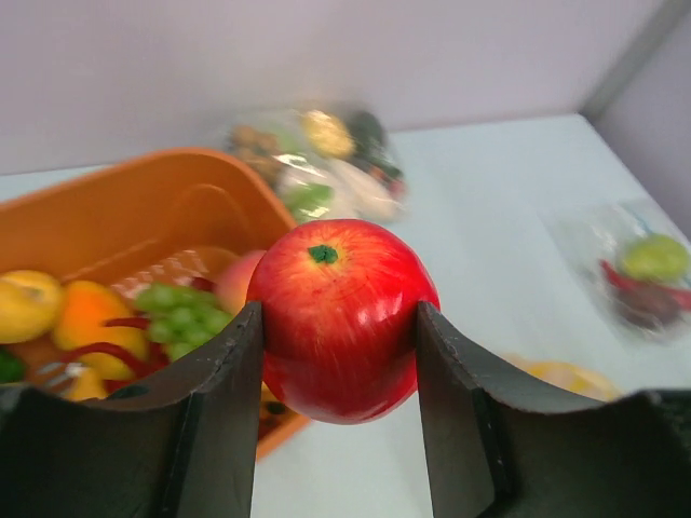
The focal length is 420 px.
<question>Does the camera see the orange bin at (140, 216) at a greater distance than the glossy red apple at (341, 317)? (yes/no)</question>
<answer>yes</answer>
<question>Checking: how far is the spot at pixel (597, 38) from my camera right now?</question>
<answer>Measured from the camera, the spot at pixel (597, 38) is 67.8 centimeters away.</answer>
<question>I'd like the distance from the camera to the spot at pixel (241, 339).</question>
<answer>From the lens, the spot at pixel (241, 339) is about 10.9 centimeters away.</answer>
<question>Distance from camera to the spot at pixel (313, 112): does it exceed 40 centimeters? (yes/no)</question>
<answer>yes</answer>
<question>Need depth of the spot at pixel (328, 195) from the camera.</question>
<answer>From the viewpoint of this photo, the spot at pixel (328, 195) is 46.3 centimeters away.</answer>
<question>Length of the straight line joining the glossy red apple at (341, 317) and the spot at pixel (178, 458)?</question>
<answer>The estimated distance from the spot at pixel (178, 458) to the glossy red apple at (341, 317) is 7.2 centimeters.</answer>
